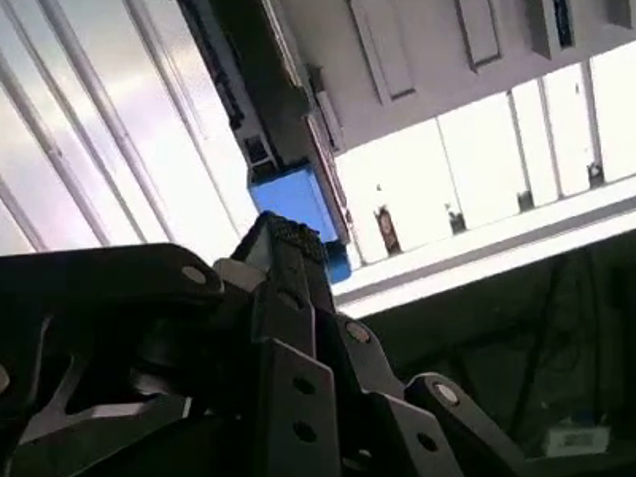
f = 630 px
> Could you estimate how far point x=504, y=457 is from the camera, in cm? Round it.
Roughly 11 centimeters.
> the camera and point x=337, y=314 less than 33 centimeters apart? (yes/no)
Yes.
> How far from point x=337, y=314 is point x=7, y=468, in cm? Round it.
Approximately 8 centimeters.
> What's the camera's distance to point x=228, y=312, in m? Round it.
It's about 0.12 meters away.
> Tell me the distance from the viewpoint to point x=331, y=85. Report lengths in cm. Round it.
The depth is 33 centimeters.
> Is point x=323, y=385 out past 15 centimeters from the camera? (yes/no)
No.
